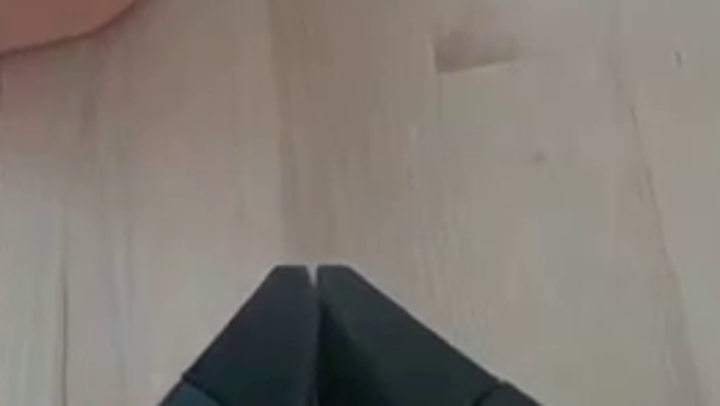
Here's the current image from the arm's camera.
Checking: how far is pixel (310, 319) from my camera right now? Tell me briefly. Pixel (310, 319) sits 3.7 inches from the camera.
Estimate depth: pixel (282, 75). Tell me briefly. Pixel (282, 75) lies at roughly 10.3 inches from the camera.
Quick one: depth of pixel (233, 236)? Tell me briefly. Measured from the camera, pixel (233, 236) is 9.8 inches away.
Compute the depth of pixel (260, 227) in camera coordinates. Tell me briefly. The estimated depth of pixel (260, 227) from the camera is 9.8 inches.
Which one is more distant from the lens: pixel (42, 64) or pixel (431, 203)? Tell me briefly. Checking pixel (42, 64) against pixel (431, 203), the farther from the camera turns out to be pixel (42, 64).
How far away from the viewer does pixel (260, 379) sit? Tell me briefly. Along the camera's viewing axis, pixel (260, 379) is 3.1 inches out.
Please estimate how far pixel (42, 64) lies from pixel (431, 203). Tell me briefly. Going straight from pixel (42, 64) to pixel (431, 203) covers 5.3 inches.
